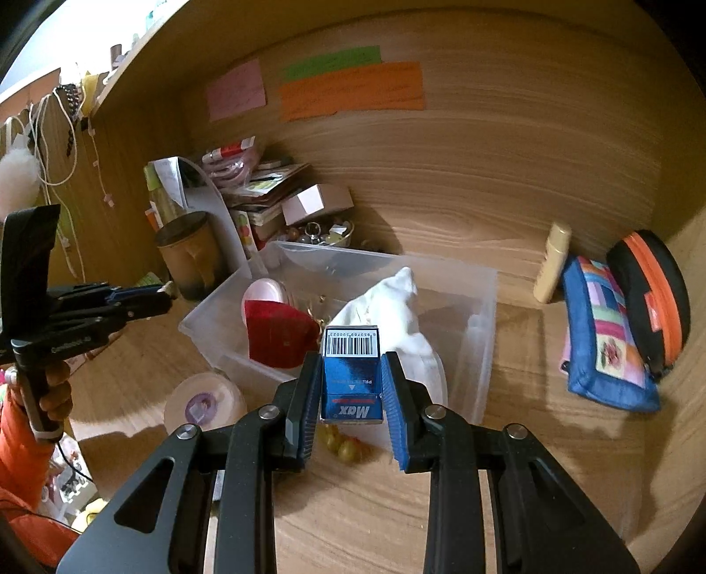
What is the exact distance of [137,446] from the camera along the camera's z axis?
190 millimetres

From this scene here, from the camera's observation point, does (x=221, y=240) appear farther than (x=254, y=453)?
Yes

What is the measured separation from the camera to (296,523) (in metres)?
0.145

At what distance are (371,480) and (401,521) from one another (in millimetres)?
41

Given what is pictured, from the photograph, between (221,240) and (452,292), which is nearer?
(452,292)

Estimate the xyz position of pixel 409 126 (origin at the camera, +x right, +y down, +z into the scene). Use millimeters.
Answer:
(73, -204, 280)

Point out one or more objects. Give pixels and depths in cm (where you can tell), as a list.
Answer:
- clear plastic bin (479, 336)
- lidded tub (205, 404): 16.9 cm
- white pouch (388, 309): 20.7 cm

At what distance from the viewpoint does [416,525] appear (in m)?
0.136

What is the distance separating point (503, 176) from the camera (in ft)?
0.864

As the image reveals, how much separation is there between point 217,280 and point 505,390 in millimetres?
398

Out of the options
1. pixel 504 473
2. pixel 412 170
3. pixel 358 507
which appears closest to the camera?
pixel 504 473

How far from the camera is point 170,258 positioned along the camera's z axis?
322 millimetres

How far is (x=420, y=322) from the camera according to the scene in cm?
28.9

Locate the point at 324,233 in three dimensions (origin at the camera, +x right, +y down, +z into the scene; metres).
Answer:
(-0.032, -0.081, 0.357)

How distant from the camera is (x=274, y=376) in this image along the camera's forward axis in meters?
0.170

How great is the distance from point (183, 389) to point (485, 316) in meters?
0.247

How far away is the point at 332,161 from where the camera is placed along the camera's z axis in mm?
358

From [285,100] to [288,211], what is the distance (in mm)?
174
